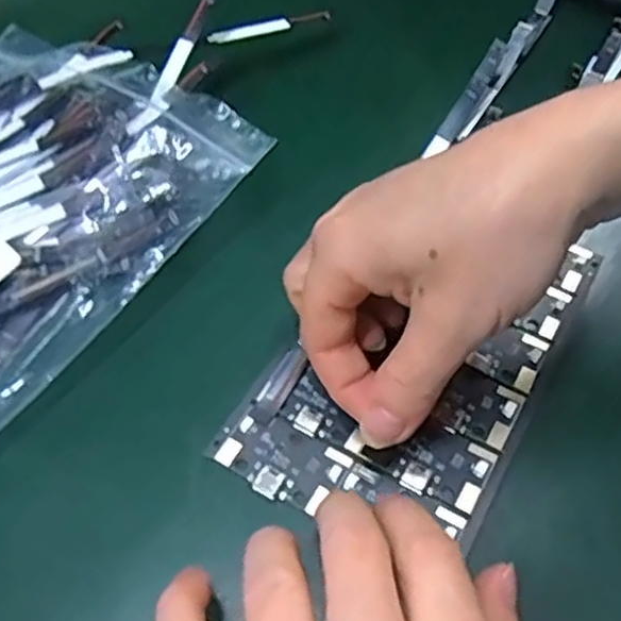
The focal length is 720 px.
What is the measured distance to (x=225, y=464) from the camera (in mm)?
211

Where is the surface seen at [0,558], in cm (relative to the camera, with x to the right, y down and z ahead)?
(-8.4, 6.7, 19.8)

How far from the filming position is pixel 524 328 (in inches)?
9.42

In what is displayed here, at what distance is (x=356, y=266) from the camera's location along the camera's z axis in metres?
0.182

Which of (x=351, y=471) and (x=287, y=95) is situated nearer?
(x=351, y=471)

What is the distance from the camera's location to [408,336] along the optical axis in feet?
0.614

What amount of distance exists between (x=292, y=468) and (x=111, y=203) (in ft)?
0.365

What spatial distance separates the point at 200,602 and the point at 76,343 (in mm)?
95

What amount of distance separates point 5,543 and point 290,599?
0.308ft

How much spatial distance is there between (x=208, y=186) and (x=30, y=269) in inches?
2.60

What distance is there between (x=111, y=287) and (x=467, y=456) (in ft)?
0.406

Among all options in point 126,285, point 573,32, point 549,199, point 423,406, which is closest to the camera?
point 549,199

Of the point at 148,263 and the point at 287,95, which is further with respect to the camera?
the point at 287,95

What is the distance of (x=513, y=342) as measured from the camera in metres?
0.233

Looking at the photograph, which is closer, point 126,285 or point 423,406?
point 423,406

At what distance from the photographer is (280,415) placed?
0.718ft

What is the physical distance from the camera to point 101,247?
24.4 centimetres

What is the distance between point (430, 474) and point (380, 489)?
0.015m

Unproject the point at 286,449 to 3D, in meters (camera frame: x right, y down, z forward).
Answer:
(-0.007, 0.041, 0.213)

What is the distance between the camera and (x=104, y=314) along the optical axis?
23.0cm

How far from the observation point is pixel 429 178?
175 mm

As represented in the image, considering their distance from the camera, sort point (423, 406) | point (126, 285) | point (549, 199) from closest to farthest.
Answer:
point (549, 199), point (423, 406), point (126, 285)

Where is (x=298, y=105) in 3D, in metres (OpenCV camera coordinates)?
(-0.006, -0.101, 0.354)
